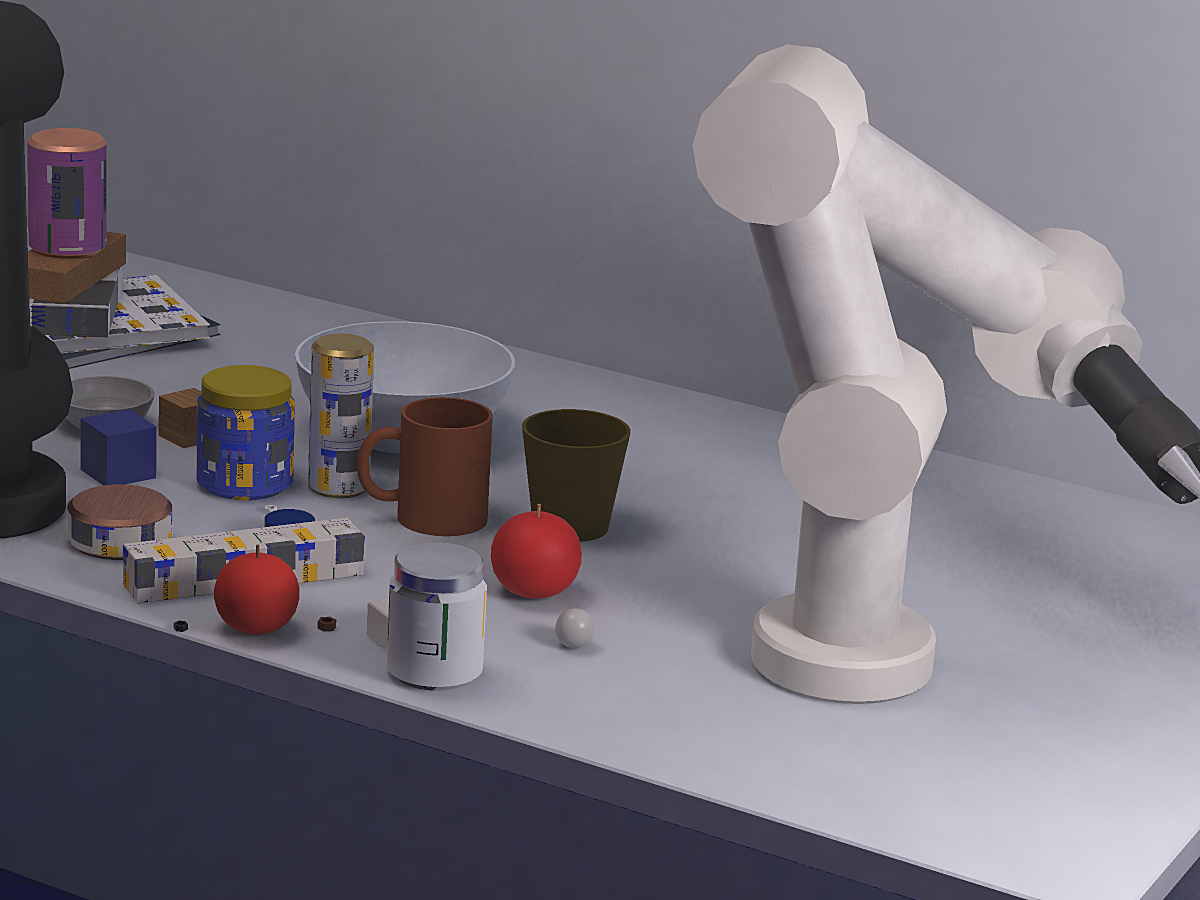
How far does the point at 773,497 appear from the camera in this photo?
8.975 feet

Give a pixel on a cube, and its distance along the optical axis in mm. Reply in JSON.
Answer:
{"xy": [118, 448], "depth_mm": 2660}

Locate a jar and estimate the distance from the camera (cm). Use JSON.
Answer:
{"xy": [245, 432], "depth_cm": 263.0}

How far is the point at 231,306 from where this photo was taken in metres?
3.131

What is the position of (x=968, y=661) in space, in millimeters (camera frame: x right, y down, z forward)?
(288, 165, 2438)

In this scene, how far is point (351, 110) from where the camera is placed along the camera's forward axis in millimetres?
3081

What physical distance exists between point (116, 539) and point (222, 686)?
2.926 feet

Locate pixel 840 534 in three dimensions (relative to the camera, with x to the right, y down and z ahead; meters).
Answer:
(0.180, 0.063, 2.335)

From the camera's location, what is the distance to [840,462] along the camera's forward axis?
2296 mm

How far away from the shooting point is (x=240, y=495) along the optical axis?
8.696 feet

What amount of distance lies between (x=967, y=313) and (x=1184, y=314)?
0.366 metres

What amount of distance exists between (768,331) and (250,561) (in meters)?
0.708

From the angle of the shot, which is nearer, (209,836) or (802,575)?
(802,575)

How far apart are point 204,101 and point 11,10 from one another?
0.690 metres

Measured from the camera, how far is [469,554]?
2.339 metres

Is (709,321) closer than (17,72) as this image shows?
No

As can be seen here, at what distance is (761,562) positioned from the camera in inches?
102.29

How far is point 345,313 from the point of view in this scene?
3.131 m

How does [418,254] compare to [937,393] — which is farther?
[418,254]
